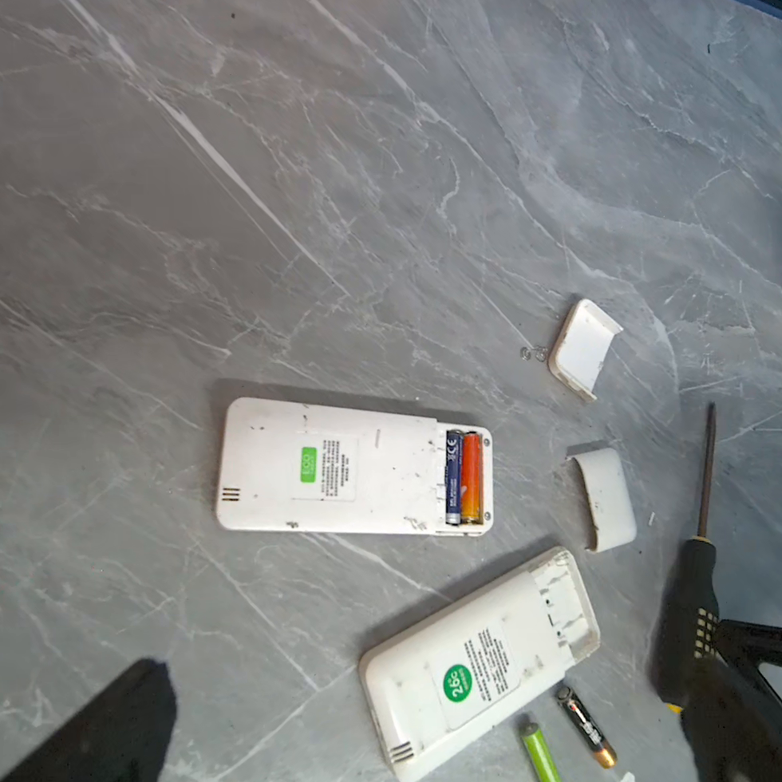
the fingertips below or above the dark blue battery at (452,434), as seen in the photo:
Below.
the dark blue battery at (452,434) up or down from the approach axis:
Down.
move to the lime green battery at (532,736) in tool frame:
Right 53 mm, down 182 mm, forward 105 mm.
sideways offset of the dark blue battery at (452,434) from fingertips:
Right 14 mm.
